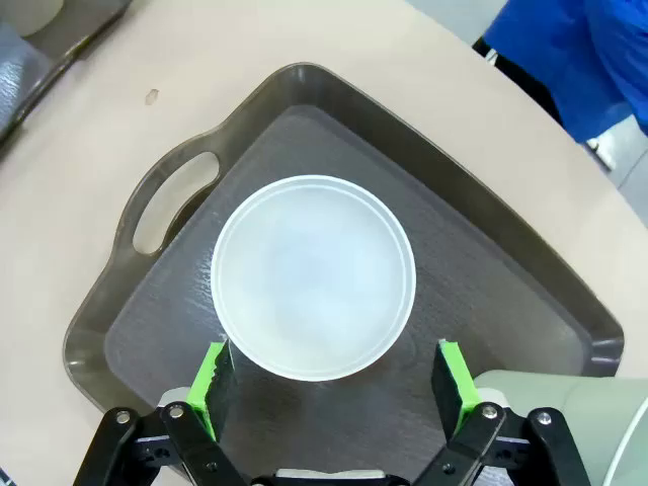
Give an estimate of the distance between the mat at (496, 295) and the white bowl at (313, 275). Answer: 14.7 centimeters
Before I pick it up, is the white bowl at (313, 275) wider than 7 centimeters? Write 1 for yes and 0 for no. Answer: 1
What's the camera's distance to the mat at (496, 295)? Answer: 27.0 centimeters
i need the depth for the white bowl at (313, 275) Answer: 24.2 centimeters
